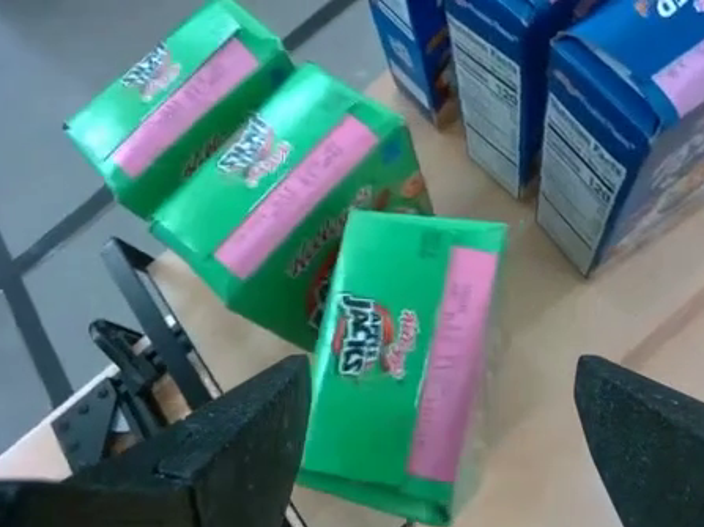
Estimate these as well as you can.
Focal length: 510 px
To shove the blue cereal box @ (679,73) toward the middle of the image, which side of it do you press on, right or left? right
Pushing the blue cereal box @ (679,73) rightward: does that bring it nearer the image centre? no
